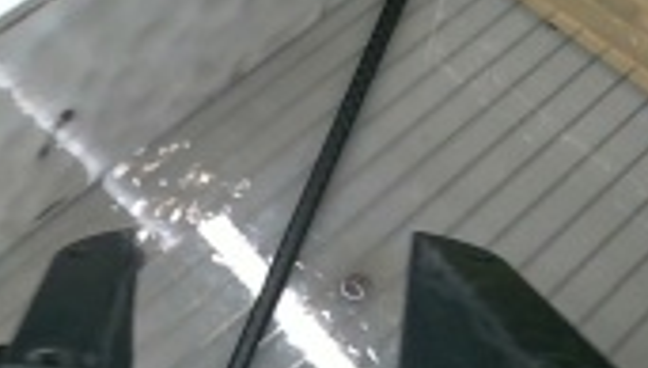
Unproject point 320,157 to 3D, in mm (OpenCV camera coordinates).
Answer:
(-2, -7, 241)

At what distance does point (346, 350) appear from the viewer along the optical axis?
214mm

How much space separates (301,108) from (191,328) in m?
0.077

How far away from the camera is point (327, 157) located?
241 mm

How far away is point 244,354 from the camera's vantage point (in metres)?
0.209

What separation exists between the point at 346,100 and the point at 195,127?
0.151ft

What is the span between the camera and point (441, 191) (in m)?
0.242

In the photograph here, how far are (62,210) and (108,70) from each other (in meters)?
0.047

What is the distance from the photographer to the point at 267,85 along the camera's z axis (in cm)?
25.7

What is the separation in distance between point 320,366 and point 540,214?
0.076 m

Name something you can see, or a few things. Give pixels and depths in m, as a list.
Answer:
- black chopstick (335, 138): 0.245 m

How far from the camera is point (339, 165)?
0.800ft

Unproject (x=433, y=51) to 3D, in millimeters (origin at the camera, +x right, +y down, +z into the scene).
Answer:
(33, -41, 268)

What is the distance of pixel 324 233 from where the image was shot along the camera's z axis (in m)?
0.232

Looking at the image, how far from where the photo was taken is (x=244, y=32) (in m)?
0.246

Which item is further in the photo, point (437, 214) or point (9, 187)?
point (437, 214)

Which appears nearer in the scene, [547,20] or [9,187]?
[9,187]

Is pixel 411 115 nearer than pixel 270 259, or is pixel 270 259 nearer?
pixel 270 259
